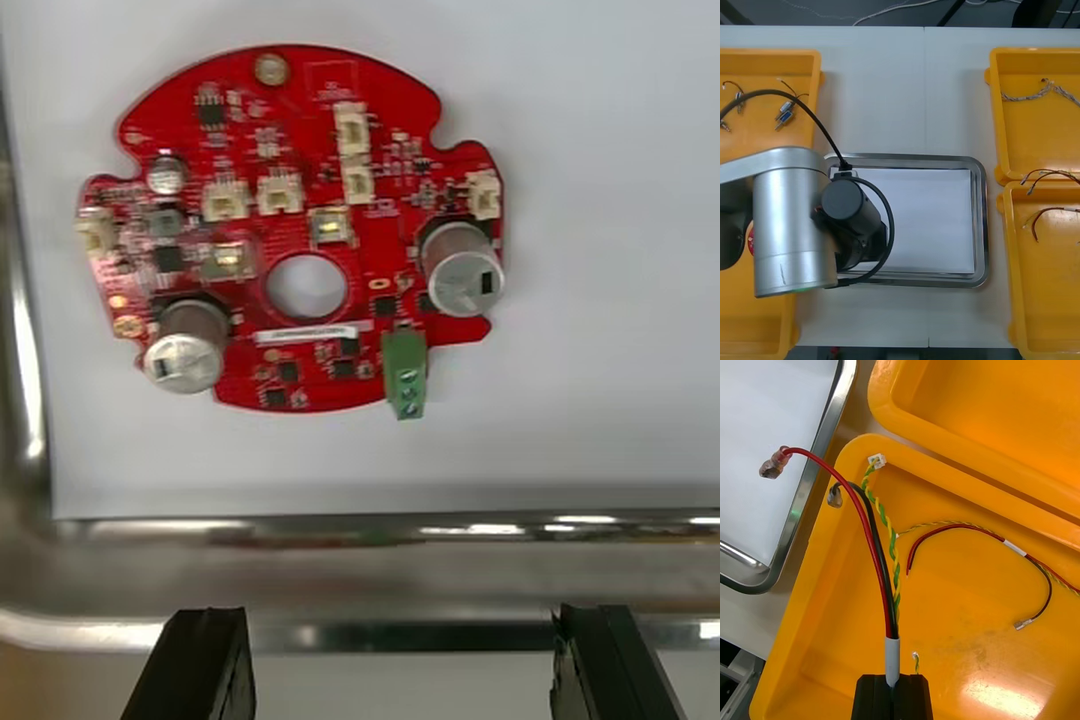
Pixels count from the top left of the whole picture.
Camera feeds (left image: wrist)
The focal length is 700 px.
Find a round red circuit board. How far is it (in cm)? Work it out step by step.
Position in the image: (295, 229)
Endpoints: (76, 218), (503, 241)
Span in the image = √((503 - 76)² + (241 - 218)²) = 428 px
Actual span ≈ 9.2 cm
Distance from the camera = focal length · actual span / span in the image = 700 · 9.2 / 428 = 15.0 cm
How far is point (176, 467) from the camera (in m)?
0.182
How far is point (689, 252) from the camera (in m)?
0.175
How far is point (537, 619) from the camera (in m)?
0.182
